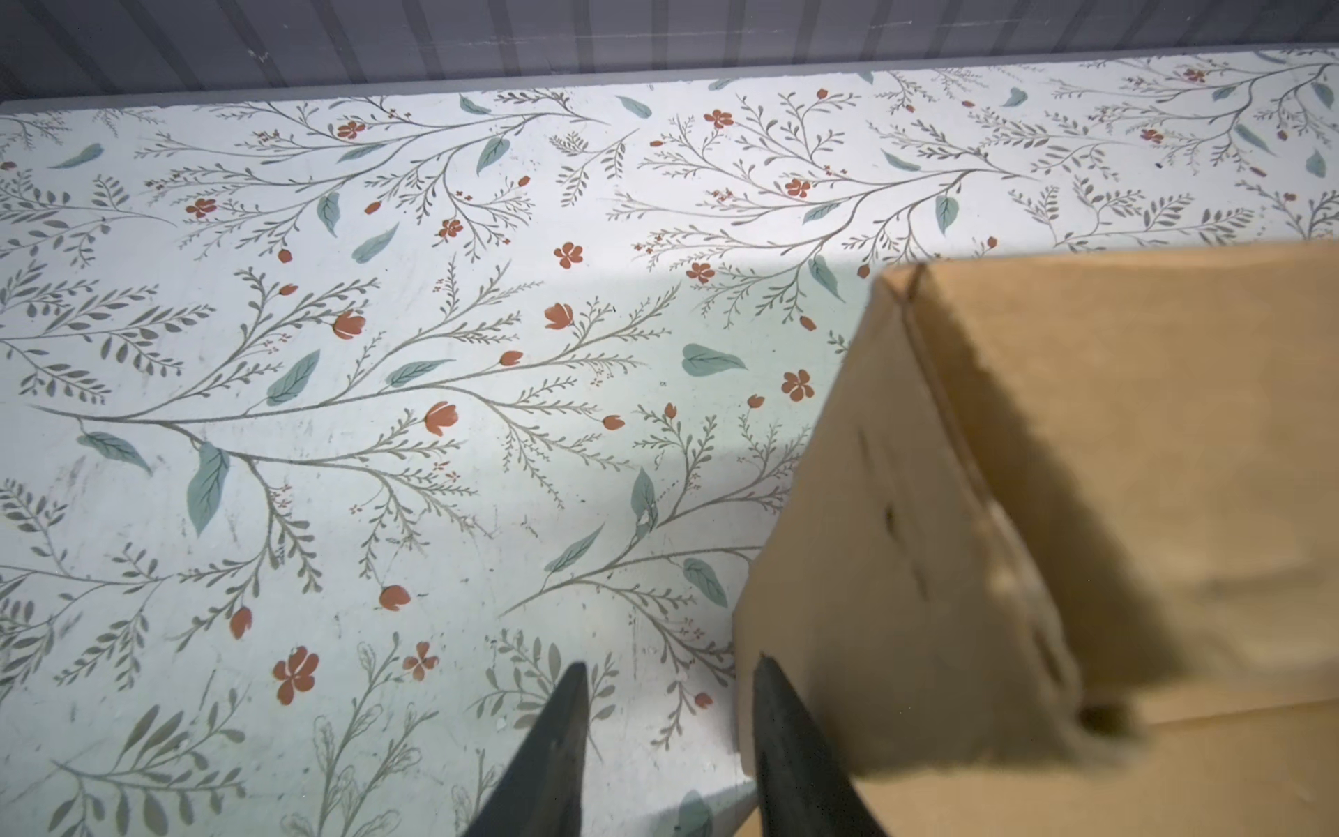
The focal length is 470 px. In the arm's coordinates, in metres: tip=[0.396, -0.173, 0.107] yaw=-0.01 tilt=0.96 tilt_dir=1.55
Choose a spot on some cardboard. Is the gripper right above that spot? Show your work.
Cardboard: at (1123, 460)
Going straight down, the gripper lands at: (659, 690)
Offset right in the image ~ 0.045 m
Offset up in the image ~ 0.019 m
Image right, in the arm's axes = (cos(yaw), sin(yaw)) = (cos(-0.01), sin(-0.01)) = (1.000, -0.010)
Image up, in the arm's axes = (-sin(yaw), cos(yaw)) = (0.010, 1.000)
Move = offset right * image right + offset up * image up = 0.045 * (1.000, -0.010) + 0.019 * (0.010, 1.000) = (0.045, 0.019) m
Goal = tip + move = (0.396, -0.173) + (0.045, 0.019) = (0.441, -0.154) m
Length of the move = sqrt(0.045**2 + 0.019**2) = 0.049 m
Lined up (within 0.02 m)? 0.049 >= 0.02, so no
